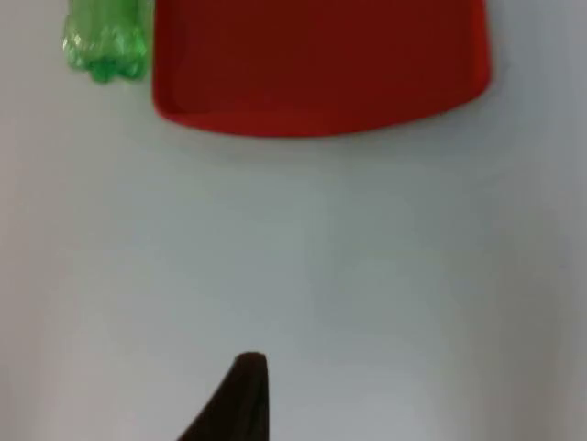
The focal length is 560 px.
Any idea how far the tray at x=320, y=63 is from pixel x=505, y=378? Reply in plain English.
Answer:
Looks like 25.7 cm.
Any idea how far pixel x=261, y=228 is from pixel x=271, y=418? Reply in plain English.
Answer:
Looks like 13.3 cm.
Any idea how far pixel x=471, y=141 is from pixel x=110, y=370? Reply in plain English.
Answer:
Looks like 30.7 cm.
